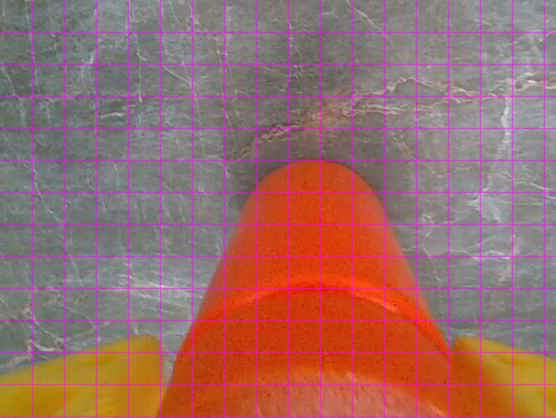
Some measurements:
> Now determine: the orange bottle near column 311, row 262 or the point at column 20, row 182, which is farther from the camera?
point at column 20, row 182
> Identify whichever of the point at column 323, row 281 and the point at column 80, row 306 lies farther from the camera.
point at column 80, row 306
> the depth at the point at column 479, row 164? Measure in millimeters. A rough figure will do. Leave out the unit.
151
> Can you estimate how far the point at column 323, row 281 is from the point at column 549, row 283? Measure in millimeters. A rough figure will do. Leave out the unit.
131
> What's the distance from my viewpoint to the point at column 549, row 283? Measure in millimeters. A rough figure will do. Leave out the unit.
163
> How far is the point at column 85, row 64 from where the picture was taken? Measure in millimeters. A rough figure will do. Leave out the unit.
153
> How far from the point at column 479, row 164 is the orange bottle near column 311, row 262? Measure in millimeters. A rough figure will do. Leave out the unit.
100
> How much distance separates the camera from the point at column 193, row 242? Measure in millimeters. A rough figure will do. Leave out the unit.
171
